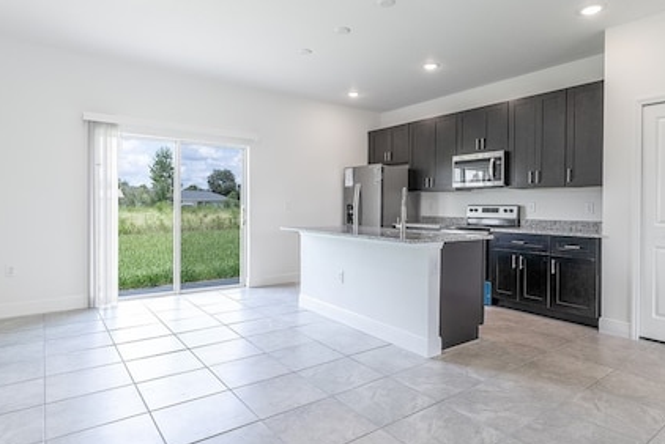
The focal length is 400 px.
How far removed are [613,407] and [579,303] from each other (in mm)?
1776

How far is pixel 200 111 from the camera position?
5.44 m

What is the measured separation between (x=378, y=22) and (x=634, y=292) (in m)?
3.37

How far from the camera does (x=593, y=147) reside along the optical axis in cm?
394

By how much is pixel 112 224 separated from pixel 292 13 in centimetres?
317

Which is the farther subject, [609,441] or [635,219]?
[635,219]

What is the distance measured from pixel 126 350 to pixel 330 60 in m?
3.56

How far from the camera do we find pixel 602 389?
252cm

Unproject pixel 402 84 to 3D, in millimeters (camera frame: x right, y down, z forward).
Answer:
(995, -1935, 5467)

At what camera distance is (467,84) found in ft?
17.8

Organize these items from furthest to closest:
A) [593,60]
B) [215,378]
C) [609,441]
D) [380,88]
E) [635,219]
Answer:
[380,88]
[593,60]
[635,219]
[215,378]
[609,441]

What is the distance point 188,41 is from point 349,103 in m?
3.03

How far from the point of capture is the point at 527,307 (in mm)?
4373

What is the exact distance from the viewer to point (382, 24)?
3.64m

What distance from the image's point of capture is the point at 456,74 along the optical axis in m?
5.01

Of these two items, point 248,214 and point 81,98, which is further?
point 248,214

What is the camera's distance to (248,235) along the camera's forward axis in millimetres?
5915

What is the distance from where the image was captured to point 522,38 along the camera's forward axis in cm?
380

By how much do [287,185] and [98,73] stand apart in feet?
9.08

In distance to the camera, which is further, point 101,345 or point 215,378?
point 101,345

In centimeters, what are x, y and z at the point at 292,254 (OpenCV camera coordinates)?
(-61, 49, 634)

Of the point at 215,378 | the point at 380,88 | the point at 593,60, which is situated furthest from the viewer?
the point at 380,88

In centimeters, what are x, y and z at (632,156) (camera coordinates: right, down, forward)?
(272, -59, 342)
